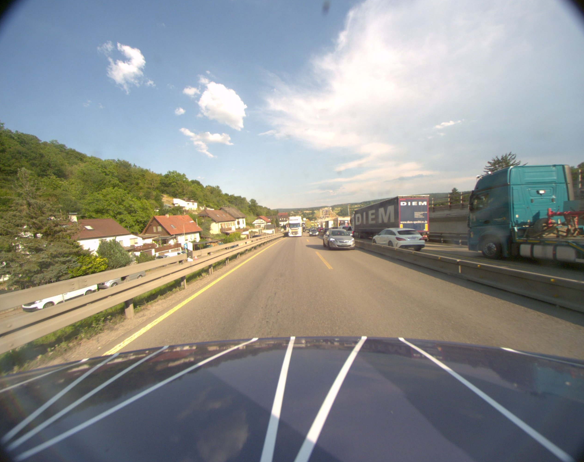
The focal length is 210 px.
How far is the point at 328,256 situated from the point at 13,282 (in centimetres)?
2998

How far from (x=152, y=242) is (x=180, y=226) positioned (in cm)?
697

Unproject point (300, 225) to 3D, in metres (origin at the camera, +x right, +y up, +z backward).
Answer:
(1.67, 1.17, -43.20)

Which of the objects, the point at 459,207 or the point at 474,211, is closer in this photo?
the point at 474,211

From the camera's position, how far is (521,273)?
6.85m

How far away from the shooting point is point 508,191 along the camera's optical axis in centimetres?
820

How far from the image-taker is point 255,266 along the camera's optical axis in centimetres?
950

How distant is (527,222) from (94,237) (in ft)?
153

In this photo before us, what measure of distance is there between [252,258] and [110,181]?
80.7 m

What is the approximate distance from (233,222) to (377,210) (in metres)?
59.5

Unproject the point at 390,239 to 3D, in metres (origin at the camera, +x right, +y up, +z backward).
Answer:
(6.02, -0.52, -12.76)

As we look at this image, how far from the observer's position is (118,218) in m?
46.4

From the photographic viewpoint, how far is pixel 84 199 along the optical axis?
52.4m

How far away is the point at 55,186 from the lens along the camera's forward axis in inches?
1848

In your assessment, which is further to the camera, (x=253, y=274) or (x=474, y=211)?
(x=474, y=211)

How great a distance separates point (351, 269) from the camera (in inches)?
321

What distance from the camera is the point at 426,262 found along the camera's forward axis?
7.57 meters

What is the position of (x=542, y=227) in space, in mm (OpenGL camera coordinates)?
(8981, 104, -7491)

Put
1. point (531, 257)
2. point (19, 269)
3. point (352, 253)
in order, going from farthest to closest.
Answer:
point (19, 269), point (352, 253), point (531, 257)

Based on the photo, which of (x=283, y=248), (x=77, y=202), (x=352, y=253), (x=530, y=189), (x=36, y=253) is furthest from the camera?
(x=77, y=202)

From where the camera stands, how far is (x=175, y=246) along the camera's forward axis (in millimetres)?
45466

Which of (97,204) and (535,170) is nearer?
(535,170)

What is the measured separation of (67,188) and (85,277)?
4183cm
